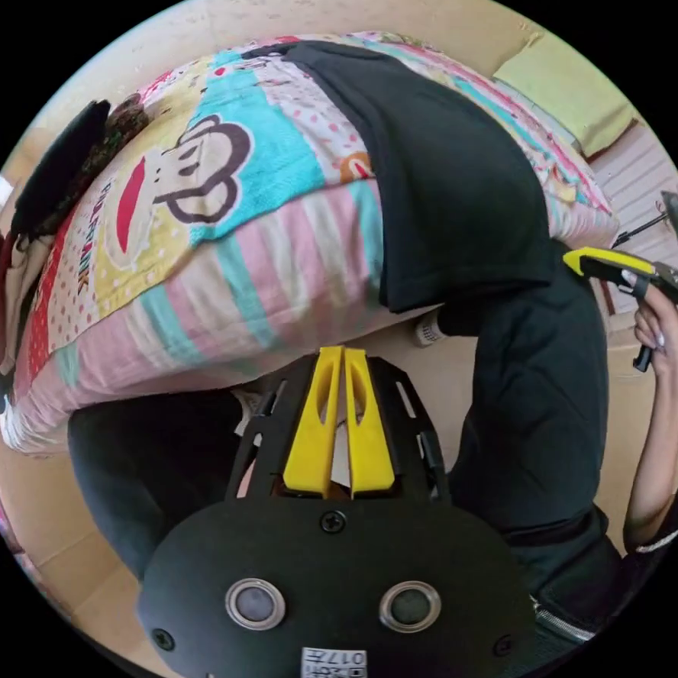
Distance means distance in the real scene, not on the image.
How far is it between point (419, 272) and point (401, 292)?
28mm

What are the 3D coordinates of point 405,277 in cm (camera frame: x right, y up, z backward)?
(6.2, 5.9, -19.5)

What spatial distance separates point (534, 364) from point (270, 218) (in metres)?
0.352

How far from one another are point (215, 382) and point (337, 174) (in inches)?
12.62

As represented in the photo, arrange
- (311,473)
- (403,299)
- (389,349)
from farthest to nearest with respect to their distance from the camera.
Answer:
1. (389,349)
2. (403,299)
3. (311,473)

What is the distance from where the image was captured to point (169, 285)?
0.484 ft

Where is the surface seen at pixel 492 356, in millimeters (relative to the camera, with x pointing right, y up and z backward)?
(257, -25, -308)

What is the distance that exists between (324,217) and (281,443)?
0.533ft

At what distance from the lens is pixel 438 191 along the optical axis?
17.2 cm

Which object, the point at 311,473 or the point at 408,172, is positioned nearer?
the point at 311,473

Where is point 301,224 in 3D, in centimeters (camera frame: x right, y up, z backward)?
(-2.9, 9.1, -15.9)

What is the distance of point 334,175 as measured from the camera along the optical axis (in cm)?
15.0

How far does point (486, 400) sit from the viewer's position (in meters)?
0.289

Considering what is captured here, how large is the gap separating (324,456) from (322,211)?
0.559 ft

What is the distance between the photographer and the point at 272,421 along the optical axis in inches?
3.04

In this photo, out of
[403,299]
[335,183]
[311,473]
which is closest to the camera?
[311,473]

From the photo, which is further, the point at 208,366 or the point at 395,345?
the point at 395,345

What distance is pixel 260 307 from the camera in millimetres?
180

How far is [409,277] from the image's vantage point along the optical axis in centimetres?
19.6

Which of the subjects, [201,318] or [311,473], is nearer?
[311,473]

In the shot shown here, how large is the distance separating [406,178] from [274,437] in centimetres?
22.2

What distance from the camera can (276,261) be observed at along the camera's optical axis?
0.166 meters

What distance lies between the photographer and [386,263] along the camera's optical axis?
0.189 meters
